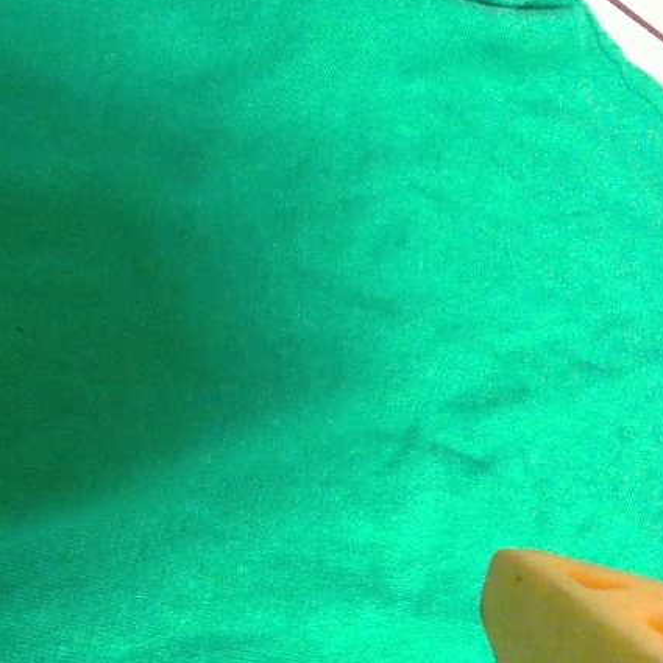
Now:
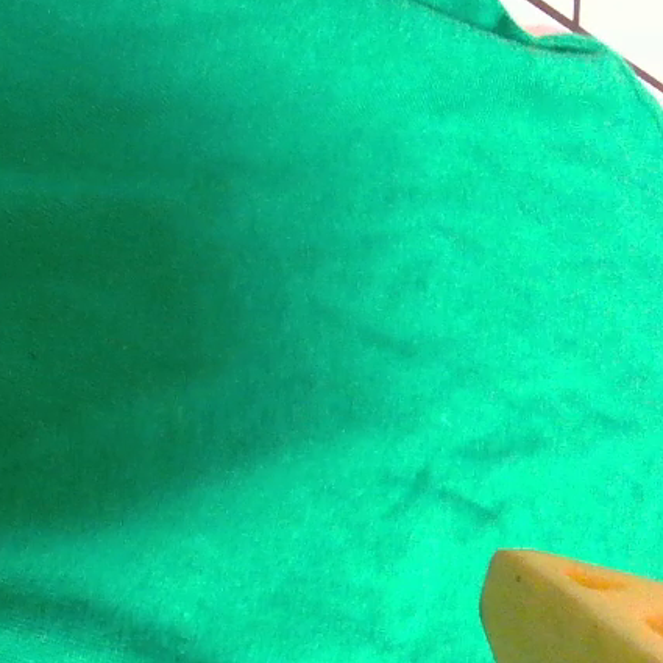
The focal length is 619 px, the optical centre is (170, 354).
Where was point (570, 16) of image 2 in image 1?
out of view
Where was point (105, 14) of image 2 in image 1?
out of view
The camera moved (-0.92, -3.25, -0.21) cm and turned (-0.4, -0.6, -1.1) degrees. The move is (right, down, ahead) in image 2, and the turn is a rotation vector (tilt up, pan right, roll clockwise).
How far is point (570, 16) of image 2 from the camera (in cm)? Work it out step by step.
Match in image 1: out of view, so can't triangulate
Depth: about 20.0 cm
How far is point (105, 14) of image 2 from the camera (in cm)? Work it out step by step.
Match in image 1: out of view, so can't triangulate
Depth: about 11.7 cm
